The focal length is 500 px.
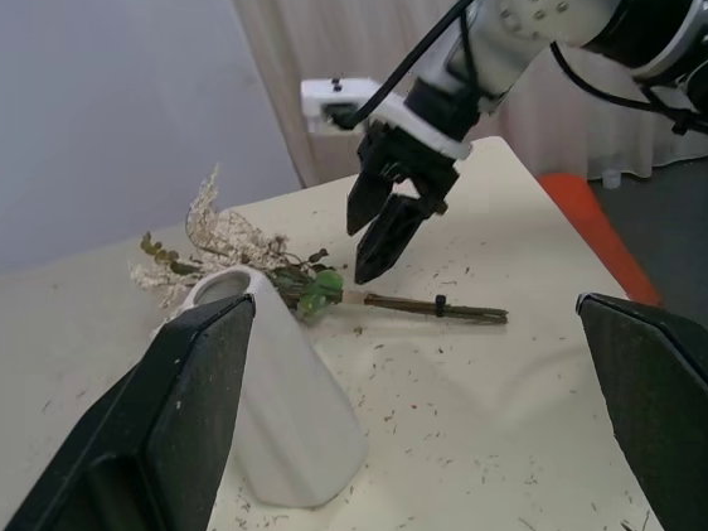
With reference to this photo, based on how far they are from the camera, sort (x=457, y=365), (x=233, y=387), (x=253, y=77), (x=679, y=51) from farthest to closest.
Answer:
1. (x=253, y=77)
2. (x=457, y=365)
3. (x=679, y=51)
4. (x=233, y=387)

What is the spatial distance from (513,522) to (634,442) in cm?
21.5

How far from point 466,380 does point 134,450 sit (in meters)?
0.33

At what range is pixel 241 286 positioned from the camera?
289mm

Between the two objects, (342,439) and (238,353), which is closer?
(238,353)

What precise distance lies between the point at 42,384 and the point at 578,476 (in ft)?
1.79

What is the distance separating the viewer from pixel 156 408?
0.210 feet

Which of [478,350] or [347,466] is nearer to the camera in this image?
[347,466]

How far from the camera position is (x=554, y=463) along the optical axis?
0.930 feet

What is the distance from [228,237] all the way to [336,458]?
23.4cm

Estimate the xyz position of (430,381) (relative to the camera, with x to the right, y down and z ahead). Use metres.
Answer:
(0.057, 0.088, 0.369)

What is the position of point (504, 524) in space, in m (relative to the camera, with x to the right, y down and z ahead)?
(0.083, 0.142, 0.264)

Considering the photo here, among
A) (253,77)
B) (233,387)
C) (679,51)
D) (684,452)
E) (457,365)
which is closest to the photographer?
(684,452)

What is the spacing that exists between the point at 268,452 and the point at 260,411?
31 millimetres

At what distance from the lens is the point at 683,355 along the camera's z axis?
0.07 m

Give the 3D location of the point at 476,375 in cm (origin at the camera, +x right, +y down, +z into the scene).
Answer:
(9.0, 8.1, 35.9)

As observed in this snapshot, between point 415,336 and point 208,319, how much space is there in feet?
1.13

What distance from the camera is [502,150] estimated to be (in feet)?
2.19

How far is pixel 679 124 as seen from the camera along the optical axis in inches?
12.80

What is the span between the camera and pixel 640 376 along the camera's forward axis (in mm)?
80

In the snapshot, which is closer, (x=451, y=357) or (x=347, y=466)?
(x=347, y=466)

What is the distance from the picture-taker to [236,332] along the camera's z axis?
0.310 feet

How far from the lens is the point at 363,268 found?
376 mm
